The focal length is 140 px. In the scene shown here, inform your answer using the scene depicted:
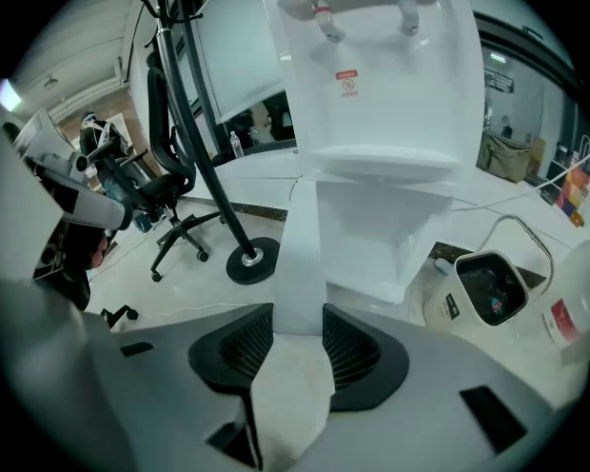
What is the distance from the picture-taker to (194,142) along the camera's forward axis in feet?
1.16

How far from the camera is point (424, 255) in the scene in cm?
27.8

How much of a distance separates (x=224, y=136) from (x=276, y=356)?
1667 mm

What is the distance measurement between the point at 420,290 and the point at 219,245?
105.3cm

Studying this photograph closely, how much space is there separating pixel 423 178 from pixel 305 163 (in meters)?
0.20

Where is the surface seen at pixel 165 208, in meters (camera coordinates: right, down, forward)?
(-0.860, -0.178, 0.757)

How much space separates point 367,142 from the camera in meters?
0.20

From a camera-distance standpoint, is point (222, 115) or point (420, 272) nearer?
point (420, 272)

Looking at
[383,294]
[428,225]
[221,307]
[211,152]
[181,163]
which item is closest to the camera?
[428,225]

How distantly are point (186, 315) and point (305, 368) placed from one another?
0.56 metres

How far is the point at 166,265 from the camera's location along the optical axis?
82.6 cm

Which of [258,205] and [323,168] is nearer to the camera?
[323,168]

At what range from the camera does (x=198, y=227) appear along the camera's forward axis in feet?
3.68

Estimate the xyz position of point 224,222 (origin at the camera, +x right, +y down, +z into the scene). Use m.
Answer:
(-0.557, -0.108, 1.065)

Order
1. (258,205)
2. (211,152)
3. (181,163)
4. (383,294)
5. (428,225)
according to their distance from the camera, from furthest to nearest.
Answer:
(211,152), (258,205), (181,163), (383,294), (428,225)

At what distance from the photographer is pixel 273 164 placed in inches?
26.67

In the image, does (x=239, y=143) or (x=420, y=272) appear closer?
(x=420, y=272)

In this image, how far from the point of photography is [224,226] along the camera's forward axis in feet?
3.40

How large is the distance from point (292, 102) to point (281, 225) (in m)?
0.72

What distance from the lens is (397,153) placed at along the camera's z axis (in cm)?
16.1

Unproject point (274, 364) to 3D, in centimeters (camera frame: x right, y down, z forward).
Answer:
(-6.5, 39.6, 35.2)

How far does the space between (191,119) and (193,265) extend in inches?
30.29

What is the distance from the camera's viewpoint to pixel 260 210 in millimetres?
981
